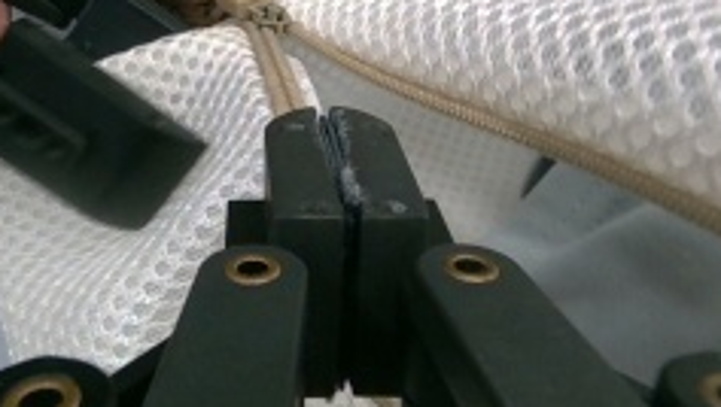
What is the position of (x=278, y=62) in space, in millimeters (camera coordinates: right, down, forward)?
(-15, -26, 120)

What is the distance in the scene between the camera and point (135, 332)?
9.9 cm

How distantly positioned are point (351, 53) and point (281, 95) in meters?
0.02

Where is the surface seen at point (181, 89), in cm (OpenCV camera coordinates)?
(-3.3, -2.1, 11.8)

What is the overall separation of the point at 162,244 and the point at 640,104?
0.245 feet

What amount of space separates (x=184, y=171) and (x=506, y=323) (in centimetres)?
6.4

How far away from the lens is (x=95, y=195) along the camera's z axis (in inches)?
4.05

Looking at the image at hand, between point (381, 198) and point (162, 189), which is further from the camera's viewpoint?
point (162, 189)

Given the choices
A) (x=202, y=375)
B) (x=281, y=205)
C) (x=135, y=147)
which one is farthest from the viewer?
(x=135, y=147)

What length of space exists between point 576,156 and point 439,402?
4.2 cm

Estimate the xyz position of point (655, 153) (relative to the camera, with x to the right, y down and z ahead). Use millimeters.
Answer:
(37, -7, 88)

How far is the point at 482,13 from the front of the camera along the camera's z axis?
0.344 feet

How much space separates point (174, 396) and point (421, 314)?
0.092 ft

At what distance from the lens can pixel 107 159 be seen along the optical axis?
10.3cm

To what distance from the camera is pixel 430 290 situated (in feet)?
0.23

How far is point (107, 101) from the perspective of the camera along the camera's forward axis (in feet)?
0.34

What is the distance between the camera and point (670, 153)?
0.09 m

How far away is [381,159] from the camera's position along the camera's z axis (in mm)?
90

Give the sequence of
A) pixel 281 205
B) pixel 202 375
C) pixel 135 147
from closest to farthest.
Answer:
1. pixel 202 375
2. pixel 281 205
3. pixel 135 147

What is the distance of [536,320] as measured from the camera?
0.220 ft

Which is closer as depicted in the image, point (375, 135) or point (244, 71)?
point (375, 135)

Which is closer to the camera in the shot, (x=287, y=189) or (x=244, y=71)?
(x=287, y=189)

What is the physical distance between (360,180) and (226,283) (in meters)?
0.02
